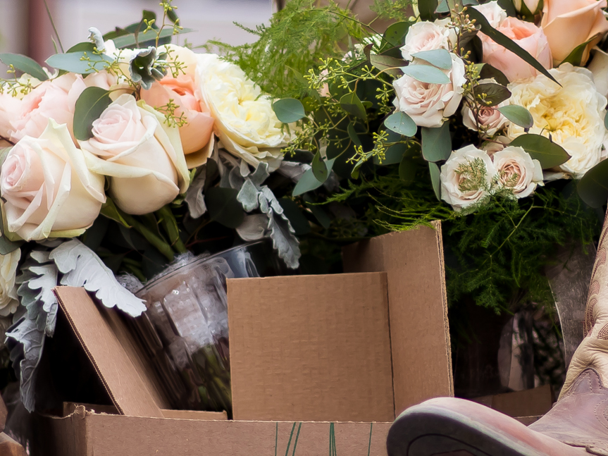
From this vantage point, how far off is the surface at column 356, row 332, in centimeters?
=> 156.9 centimeters
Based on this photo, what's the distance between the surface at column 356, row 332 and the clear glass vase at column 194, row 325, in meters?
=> 0.114 meters
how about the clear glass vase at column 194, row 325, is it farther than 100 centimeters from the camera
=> Yep
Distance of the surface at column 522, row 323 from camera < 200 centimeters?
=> Yep
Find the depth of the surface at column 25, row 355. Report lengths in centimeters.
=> 152.6 centimeters
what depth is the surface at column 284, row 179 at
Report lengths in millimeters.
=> 1661 millimeters
